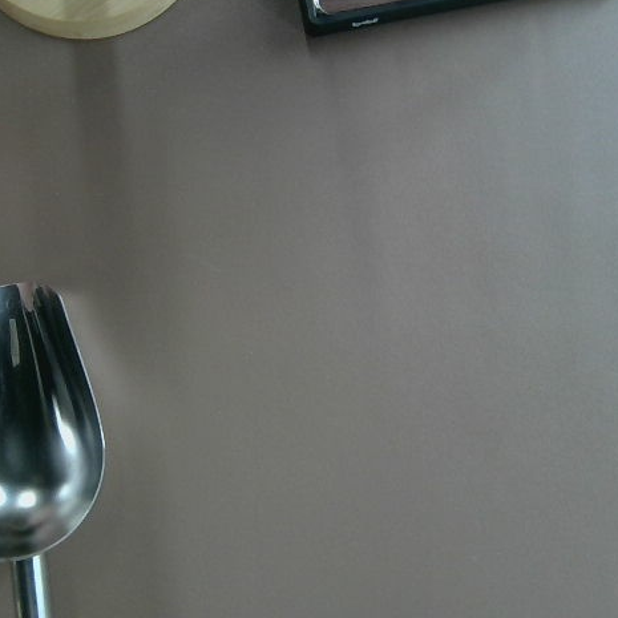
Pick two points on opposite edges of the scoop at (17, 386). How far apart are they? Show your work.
Real size ≈ 14.9 cm
Opposite edges: (2, 561), (27, 283)
Size in the image = √((27 - 2)² + (561 - 283)²) = 279 px
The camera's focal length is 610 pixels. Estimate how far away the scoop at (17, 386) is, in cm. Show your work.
Depth = focal length · real size / size in the image = 610 · 14.9 / 279 = 32.6 cm
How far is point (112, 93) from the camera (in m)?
0.366
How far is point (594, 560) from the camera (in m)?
0.361
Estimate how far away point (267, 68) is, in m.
0.368
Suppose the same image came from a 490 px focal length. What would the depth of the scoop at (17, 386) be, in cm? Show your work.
Depth = focal length · real size / size in the image = 490 · 14.9 / 279 = 26.2 cm
